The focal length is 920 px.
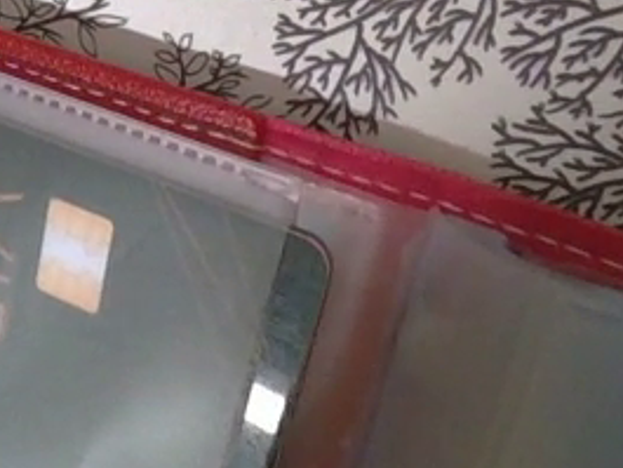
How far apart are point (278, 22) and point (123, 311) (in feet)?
0.120

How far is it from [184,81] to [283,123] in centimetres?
1.3

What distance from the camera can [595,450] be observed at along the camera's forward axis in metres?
0.085

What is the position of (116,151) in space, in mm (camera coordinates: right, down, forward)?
(-21, -9, 99)

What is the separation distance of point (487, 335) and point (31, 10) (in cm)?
6.2

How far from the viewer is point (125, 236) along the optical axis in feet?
0.330

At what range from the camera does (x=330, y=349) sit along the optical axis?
0.094m

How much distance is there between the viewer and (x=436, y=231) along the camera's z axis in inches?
3.43

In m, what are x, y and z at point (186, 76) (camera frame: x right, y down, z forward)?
(-0.013, -0.017, 0.097)

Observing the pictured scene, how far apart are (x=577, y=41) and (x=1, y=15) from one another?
0.065 meters

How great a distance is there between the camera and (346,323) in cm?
9.3

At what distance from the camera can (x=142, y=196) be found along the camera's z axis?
9.9 cm

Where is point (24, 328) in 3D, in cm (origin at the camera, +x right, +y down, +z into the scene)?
(-3.5, 1.1, 10.9)

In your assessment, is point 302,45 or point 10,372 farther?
point 10,372

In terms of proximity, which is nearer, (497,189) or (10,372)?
(497,189)

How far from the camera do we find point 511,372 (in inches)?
3.41

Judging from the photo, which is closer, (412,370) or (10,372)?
(412,370)

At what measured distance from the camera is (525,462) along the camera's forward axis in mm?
88

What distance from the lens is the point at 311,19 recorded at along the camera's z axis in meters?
0.090

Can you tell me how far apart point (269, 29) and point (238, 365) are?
0.035m
